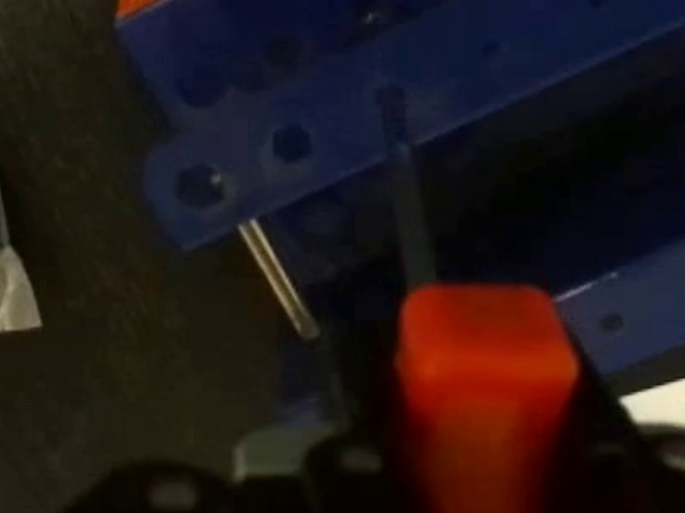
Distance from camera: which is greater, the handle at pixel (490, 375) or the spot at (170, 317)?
The spot at (170, 317).
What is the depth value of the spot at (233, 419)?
About 360 mm.
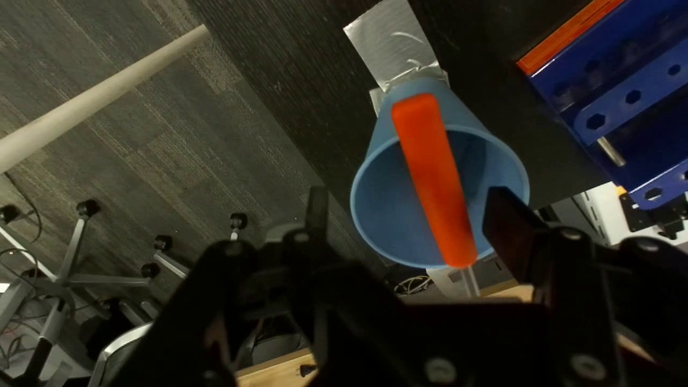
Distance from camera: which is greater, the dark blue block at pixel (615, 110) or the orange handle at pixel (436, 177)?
The dark blue block.
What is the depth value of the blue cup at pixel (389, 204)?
About 232 mm.
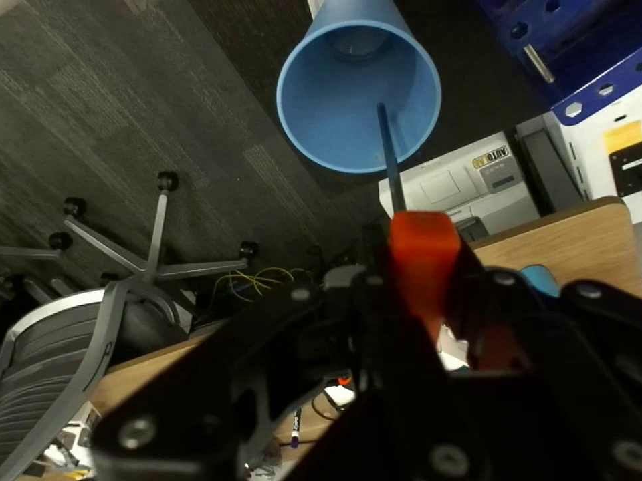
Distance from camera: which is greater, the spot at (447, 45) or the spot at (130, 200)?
The spot at (130, 200).
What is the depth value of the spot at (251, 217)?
About 1669 mm.
